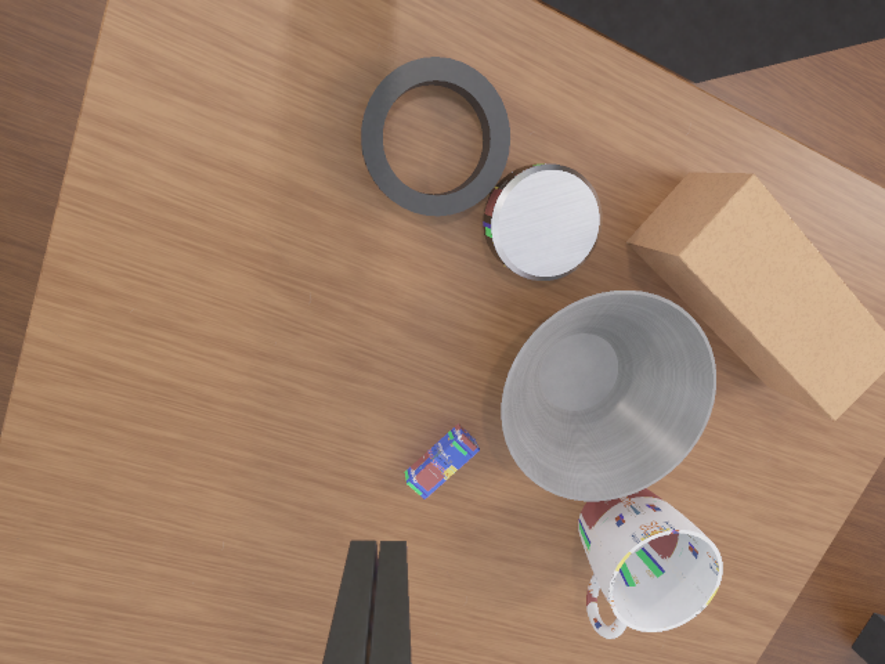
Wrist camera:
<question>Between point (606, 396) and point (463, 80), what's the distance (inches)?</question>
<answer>Roughly 11.1 in.</answer>
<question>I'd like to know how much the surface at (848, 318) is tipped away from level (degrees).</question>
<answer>Roughly 0 deg.</answer>
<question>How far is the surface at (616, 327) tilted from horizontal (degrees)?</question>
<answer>Roughly 50 deg.</answer>
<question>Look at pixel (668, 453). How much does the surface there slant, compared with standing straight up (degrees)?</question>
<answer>Roughly 33 deg.</answer>
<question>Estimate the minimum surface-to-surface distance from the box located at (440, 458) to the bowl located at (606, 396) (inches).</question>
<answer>Roughly 1.7 in.</answer>
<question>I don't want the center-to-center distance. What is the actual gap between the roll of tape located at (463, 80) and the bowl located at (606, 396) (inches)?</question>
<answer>Roughly 3.8 in.</answer>
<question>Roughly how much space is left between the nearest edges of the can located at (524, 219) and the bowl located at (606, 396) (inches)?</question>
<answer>Roughly 1.1 in.</answer>
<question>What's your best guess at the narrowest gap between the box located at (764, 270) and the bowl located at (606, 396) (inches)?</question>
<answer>Roughly 0.8 in.</answer>
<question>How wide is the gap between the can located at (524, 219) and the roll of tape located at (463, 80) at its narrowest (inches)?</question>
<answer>Roughly 0.2 in.</answer>
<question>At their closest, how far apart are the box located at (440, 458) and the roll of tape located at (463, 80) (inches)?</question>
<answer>Roughly 7.0 in.</answer>
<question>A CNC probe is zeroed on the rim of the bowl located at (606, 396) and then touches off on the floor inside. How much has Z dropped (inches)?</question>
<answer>Roughly 2.4 in.</answer>
